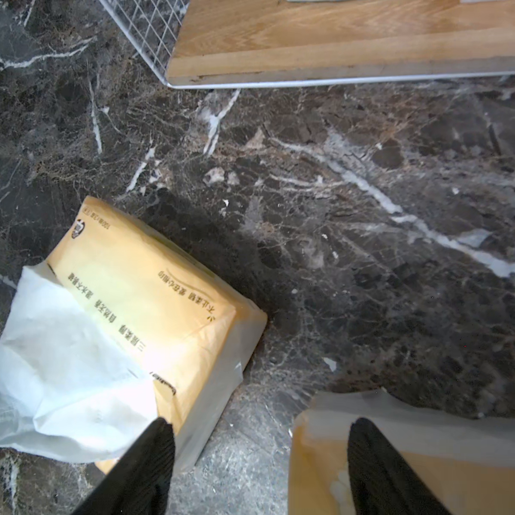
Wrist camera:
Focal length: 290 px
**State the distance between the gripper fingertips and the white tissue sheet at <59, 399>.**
The separation between the fingertips and the white tissue sheet at <59, 399> measures 0.097 meters.

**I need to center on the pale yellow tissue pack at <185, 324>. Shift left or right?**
The pale yellow tissue pack at <185, 324> lies to the gripper's left.

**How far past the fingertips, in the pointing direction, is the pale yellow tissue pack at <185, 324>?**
Projected onto the approach axis, the distance from the fingertips to the pale yellow tissue pack at <185, 324> comes to 0.039 meters.

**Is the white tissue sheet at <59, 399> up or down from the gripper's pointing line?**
In the gripper's own frame, pointing straight at the white tissue sheet at <59, 399> requires the gripper to move down.

